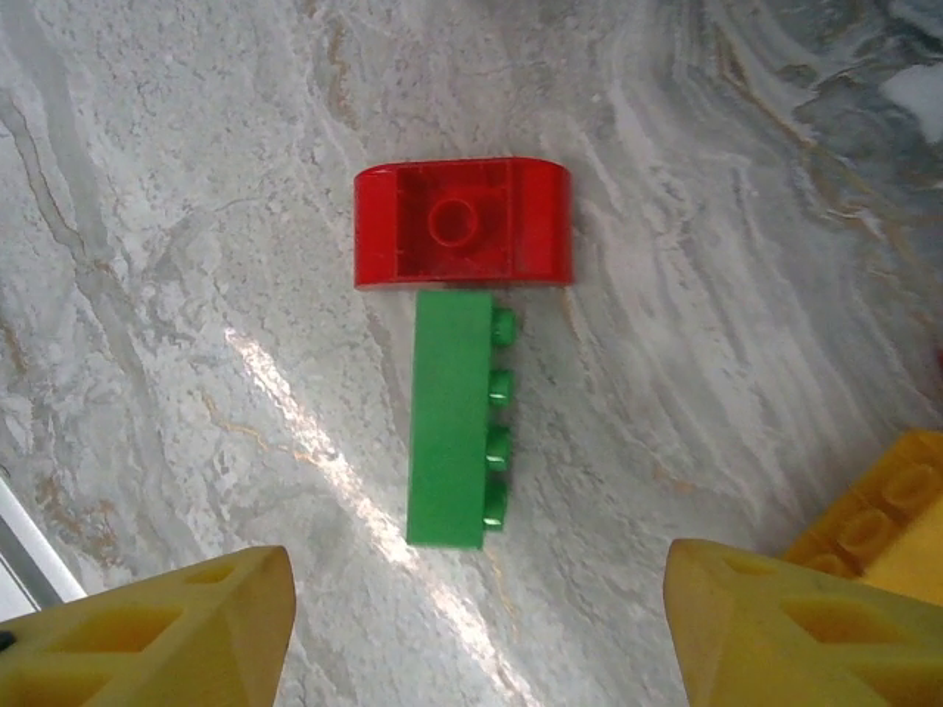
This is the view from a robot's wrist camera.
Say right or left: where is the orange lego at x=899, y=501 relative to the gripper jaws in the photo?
right
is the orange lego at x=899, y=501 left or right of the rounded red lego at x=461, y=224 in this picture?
right
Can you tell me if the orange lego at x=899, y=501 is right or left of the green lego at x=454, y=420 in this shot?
right
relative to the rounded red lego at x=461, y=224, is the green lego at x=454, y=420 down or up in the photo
down
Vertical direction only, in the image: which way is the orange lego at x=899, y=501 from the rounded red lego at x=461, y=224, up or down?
down
